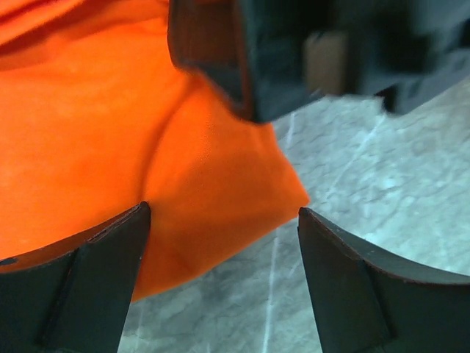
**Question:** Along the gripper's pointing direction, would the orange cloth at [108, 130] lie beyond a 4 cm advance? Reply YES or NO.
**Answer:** NO

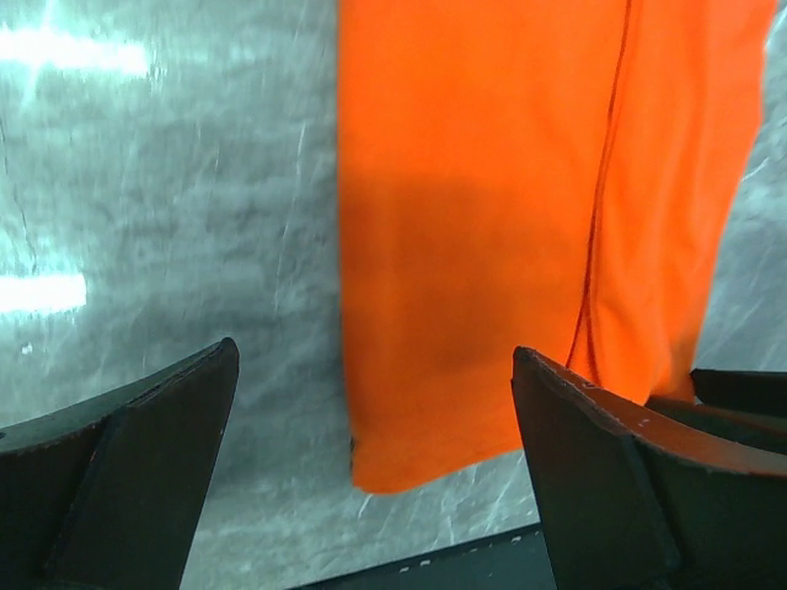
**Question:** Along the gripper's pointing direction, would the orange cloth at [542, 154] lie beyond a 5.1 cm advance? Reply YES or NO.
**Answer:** YES

